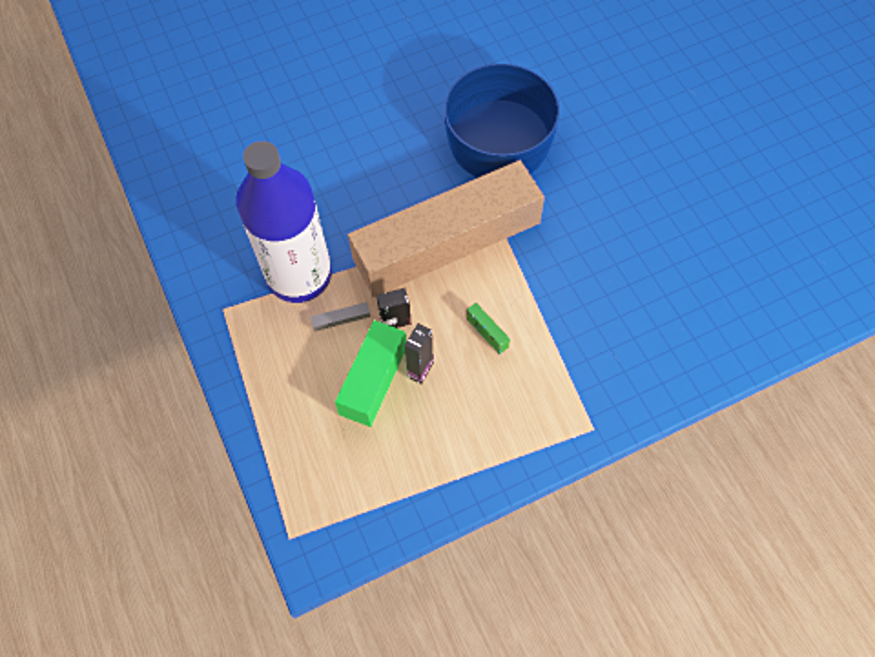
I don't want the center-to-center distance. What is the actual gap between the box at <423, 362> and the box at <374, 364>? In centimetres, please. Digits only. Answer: 1.4
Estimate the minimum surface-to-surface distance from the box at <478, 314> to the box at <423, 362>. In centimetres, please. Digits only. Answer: 5.7
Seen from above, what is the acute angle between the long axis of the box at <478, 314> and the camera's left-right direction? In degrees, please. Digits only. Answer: 51
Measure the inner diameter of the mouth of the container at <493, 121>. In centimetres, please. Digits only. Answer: 12.1
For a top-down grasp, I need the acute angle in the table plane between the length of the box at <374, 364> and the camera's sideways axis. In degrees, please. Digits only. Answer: 68
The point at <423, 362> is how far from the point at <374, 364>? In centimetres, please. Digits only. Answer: 4.8
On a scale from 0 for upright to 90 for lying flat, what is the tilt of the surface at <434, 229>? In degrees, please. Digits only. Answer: 90
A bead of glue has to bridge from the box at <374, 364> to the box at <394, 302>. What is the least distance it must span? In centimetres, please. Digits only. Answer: 0.7
